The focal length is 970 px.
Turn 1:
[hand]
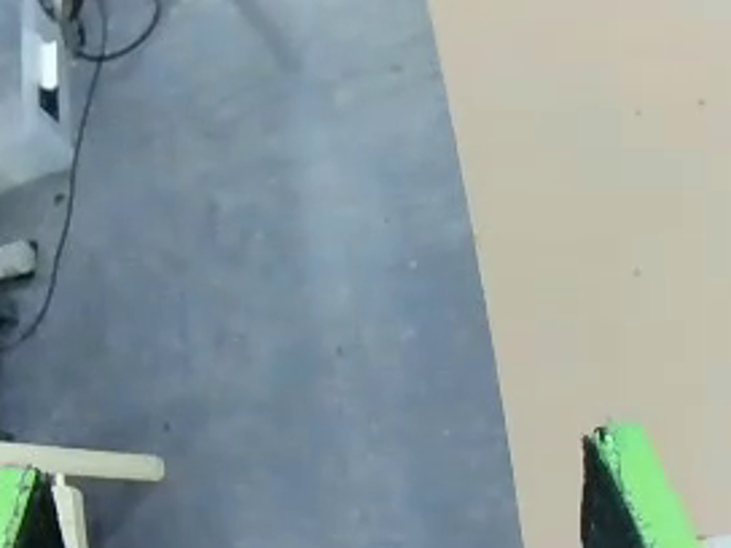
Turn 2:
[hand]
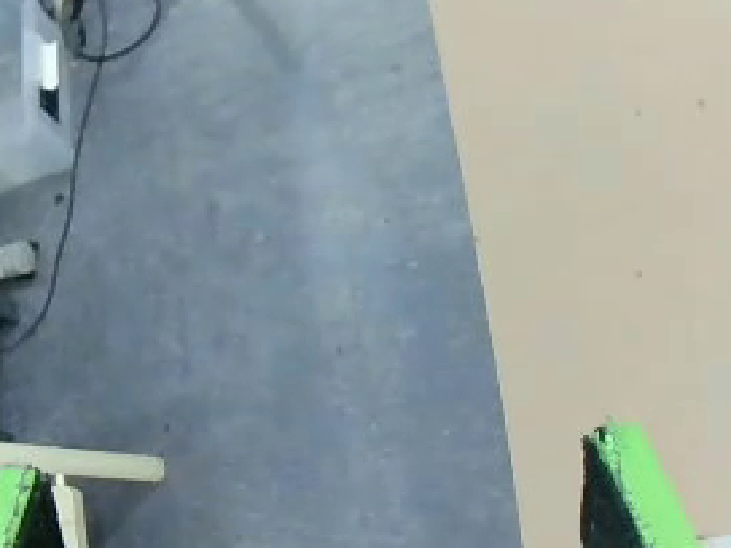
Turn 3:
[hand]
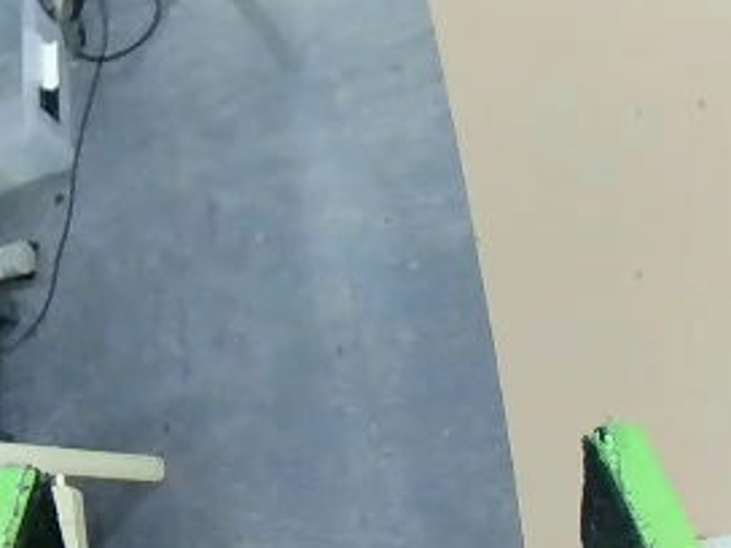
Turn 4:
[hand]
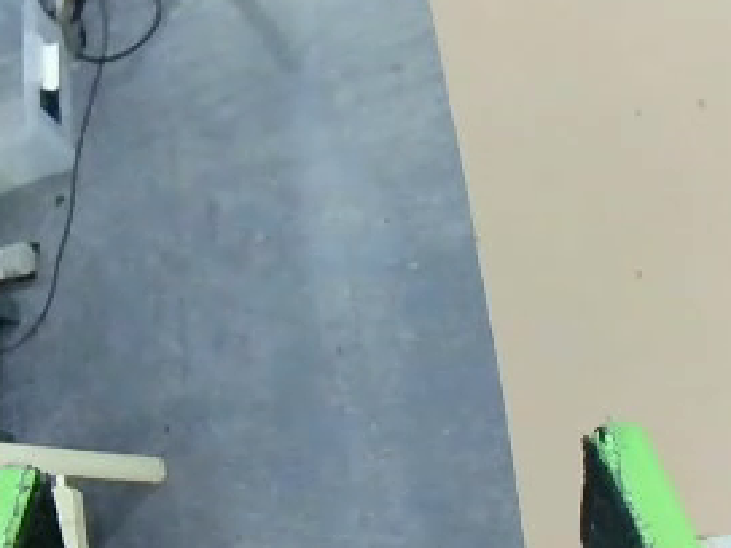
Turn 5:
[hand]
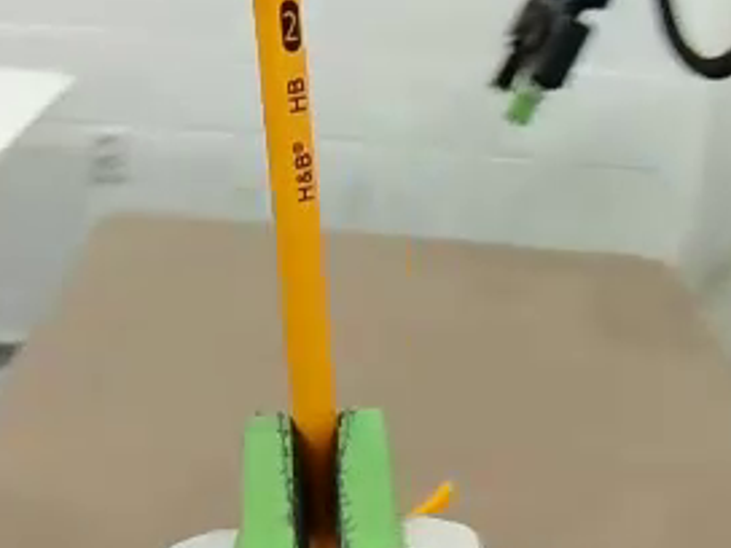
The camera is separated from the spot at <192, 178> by 1.94 m.
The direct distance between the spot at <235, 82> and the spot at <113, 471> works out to 1.33 m.
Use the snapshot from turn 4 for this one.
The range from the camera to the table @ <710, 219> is 0.46 m.
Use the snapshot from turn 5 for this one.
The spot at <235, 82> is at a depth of 1.85 m.
